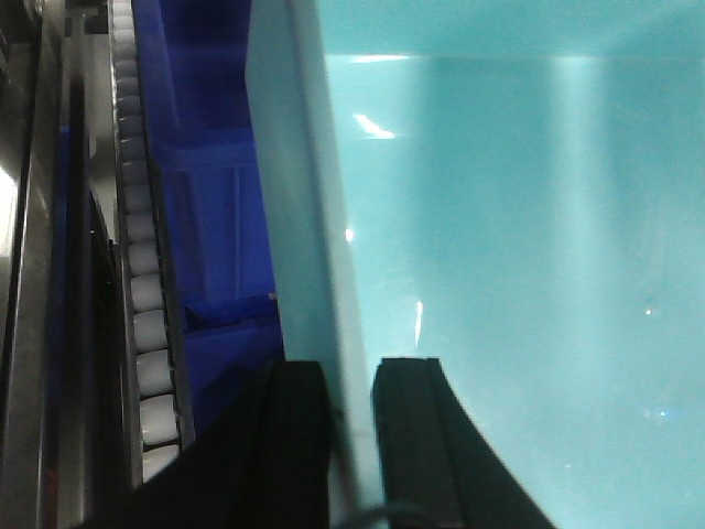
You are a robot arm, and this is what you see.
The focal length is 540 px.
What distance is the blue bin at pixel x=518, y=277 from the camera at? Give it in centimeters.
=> 22.4cm
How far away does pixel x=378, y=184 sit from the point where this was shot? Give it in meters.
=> 0.223m
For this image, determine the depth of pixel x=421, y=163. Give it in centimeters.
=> 22.5cm
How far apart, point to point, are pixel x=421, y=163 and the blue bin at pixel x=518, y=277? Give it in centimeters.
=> 6.1cm
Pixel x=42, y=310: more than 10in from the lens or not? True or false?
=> True
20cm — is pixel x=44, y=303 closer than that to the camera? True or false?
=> False
